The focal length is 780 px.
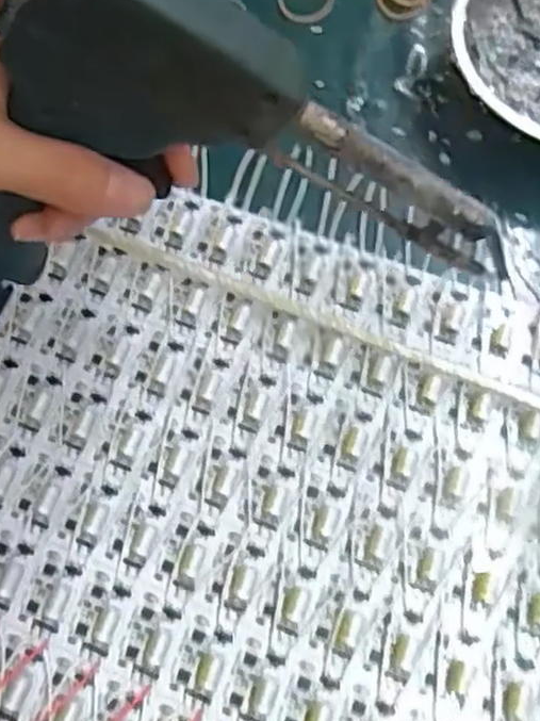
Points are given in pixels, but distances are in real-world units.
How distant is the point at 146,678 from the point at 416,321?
189 mm

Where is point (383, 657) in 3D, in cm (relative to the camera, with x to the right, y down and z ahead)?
(4.4, 11.6, 31.6)

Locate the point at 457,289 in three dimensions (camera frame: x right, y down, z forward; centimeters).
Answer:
(8.6, -3.3, 36.3)

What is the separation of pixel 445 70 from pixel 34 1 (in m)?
0.26

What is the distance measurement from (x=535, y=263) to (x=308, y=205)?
109 millimetres

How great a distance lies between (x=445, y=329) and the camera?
0.35m

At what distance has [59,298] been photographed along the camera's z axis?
367 mm

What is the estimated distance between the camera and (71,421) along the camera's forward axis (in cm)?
34.7

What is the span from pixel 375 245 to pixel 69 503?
0.18 metres

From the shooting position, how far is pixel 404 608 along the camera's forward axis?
12.64 inches

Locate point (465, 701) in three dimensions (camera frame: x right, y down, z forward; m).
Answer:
(0.075, 0.130, 0.311)

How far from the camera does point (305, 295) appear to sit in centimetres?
36.4

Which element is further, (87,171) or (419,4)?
(419,4)

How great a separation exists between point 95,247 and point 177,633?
0.18 meters

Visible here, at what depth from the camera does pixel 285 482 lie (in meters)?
0.34

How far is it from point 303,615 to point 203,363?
0.374 ft

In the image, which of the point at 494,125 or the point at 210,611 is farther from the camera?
the point at 494,125

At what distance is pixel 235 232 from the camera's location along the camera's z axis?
373mm

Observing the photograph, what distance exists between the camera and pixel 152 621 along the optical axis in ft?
1.06

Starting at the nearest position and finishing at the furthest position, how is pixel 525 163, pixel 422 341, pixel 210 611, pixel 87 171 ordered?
1. pixel 87 171
2. pixel 210 611
3. pixel 422 341
4. pixel 525 163

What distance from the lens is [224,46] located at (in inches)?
8.63

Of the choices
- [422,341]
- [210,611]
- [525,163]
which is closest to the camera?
[210,611]

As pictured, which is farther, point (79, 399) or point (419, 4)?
point (419, 4)
